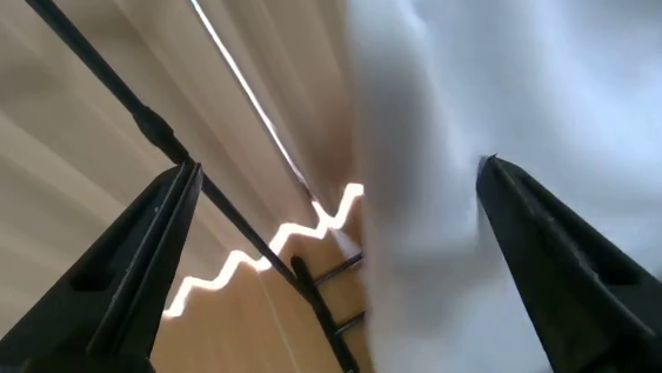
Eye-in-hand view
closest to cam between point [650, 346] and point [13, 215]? Point [650, 346]
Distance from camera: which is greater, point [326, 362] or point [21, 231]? Point [326, 362]
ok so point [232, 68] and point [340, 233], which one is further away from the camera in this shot Point [340, 233]
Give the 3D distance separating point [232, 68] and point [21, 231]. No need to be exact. Approximately 0.60 m
